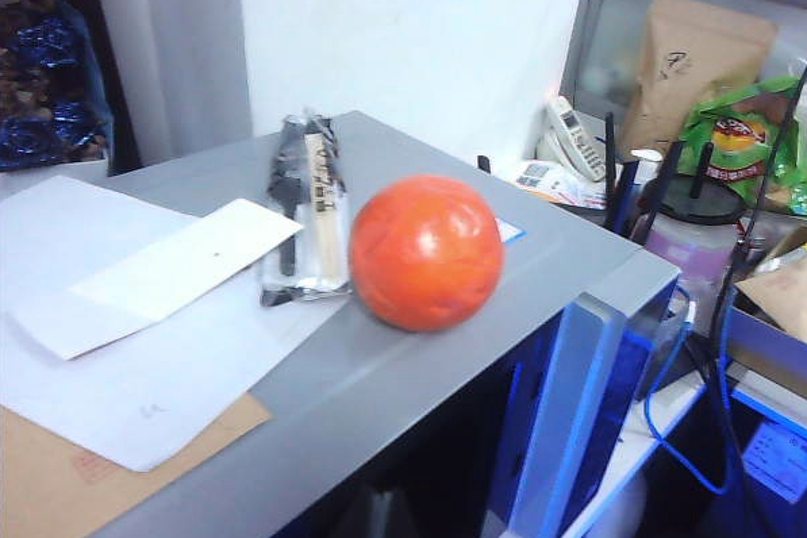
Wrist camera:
[request] Tool tip moves 39 cm along its heading. Still short of the white paper at x=119, y=321 afterwards?
A) No B) Yes
[reply] A
[request] Which side would I find the white paper at x=119, y=321 on relative to my fingers, left or right?
A) left B) right
[reply] A
[request] Would the gripper still be short of the wrapped chopstick packet at x=304, y=207 after advancing 67 cm in the direction it points?
A) Yes B) No
[reply] B
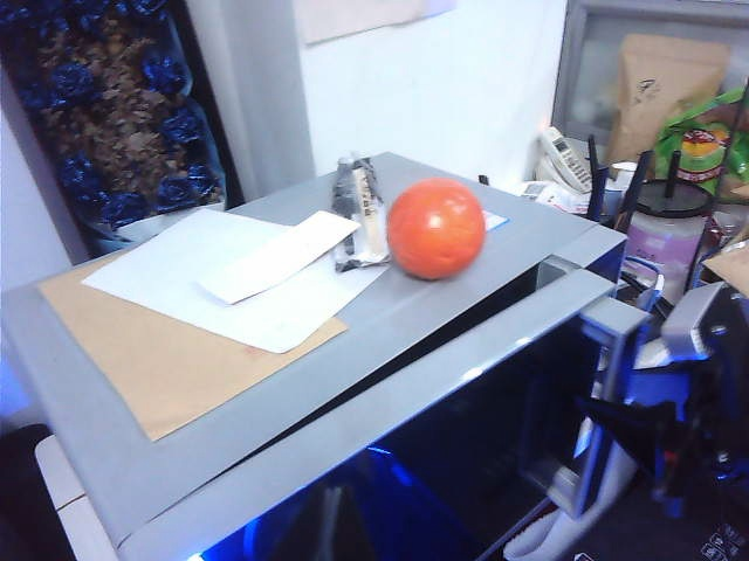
[request] Tool tip moves 10 cm along its heading. Still short of the microwave at x=235, y=409 afterwards?
A) No B) Yes
[reply] B
[request] Which side would I find the microwave at x=235, y=409 on relative to my fingers, left or right?
A) right B) left
[reply] B
[request] Would the gripper still be short of the orange at x=435, y=228 after advancing 60 cm in the direction it points?
A) Yes B) No
[reply] B
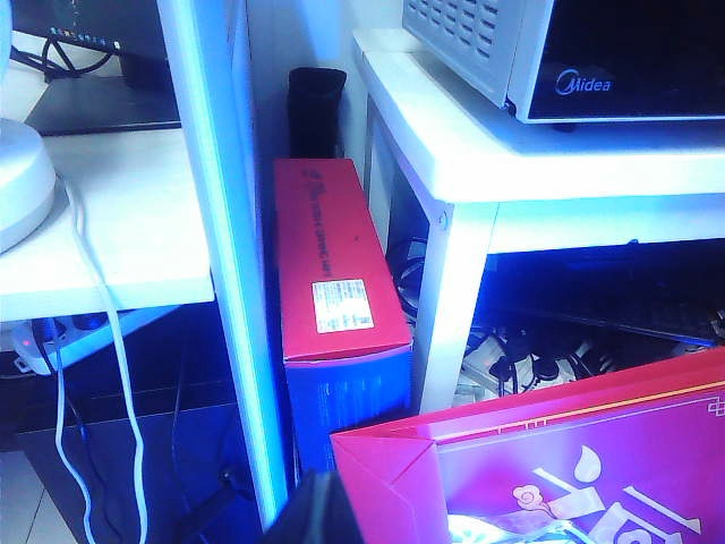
[request] Tool tip moves 90 cm along its heading. Still short of the red box at x=334, y=266 afterwards?
A) Yes B) No
[reply] B
[request] Which side would I find the table leg at x=453, y=307 on relative to my fingers, left or right?
A) right B) left
[reply] A
[request] Would the gripper still be short of the table leg at x=453, y=307 after advancing 68 cm in the direction it points?
A) Yes B) No
[reply] B
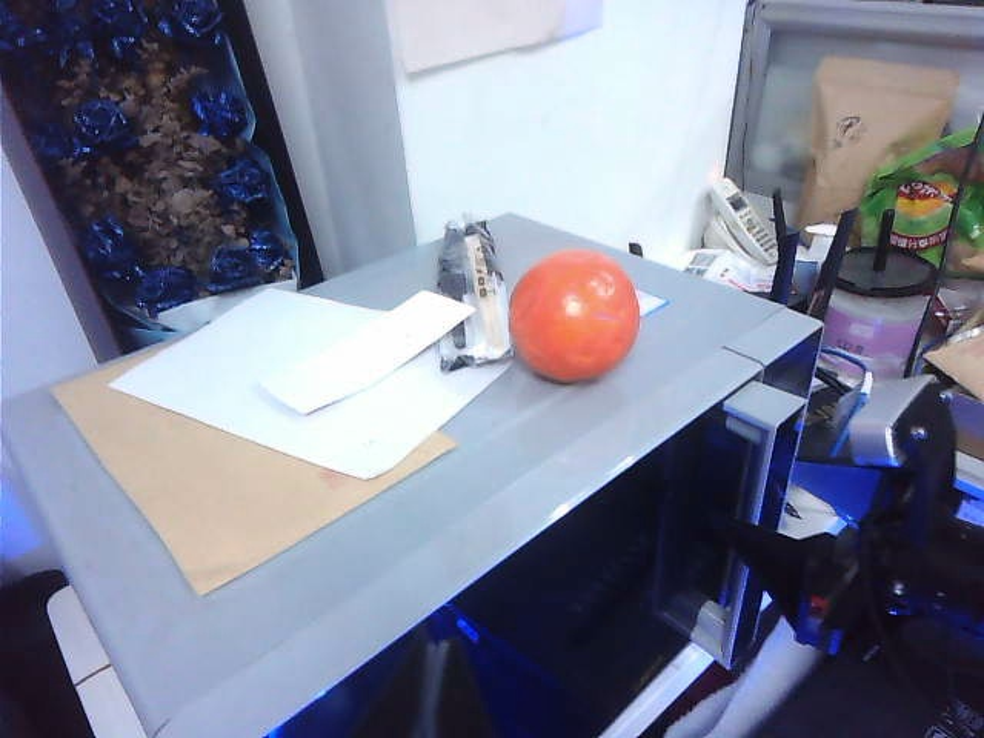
[request] Tool tip moves 8 cm along its heading. Still short of the microwave at x=462, y=508 afterwards?
A) Yes B) No
[reply] A
